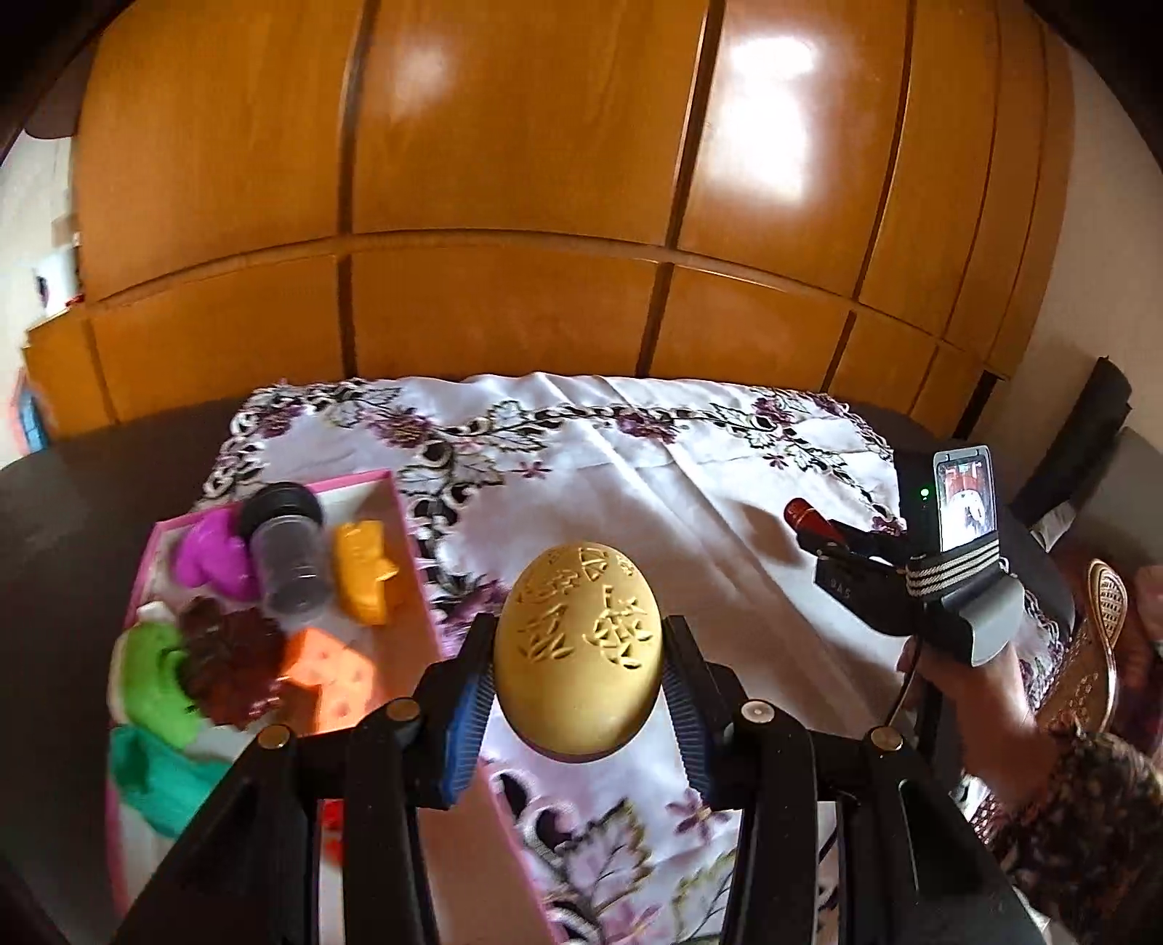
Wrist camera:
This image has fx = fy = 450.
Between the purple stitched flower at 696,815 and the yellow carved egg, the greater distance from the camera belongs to the purple stitched flower.
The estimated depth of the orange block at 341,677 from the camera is 7 in.
